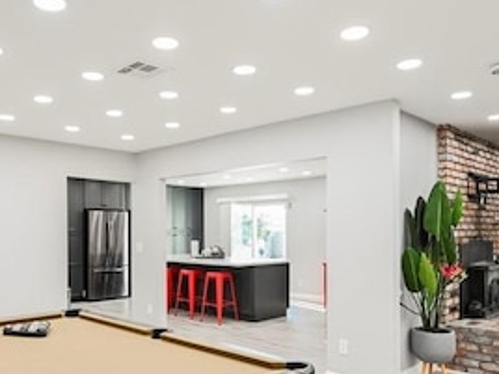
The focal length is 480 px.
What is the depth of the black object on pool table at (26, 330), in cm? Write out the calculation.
Edge pixels: (2, 328), (50, 328)
Physical size ≈ 29.8 cm
Apparent size = 50 - 2 = 48 px
Depth = focal length * physical size / apparent size = 480 * 29.8 / 48 = 298.0 cm
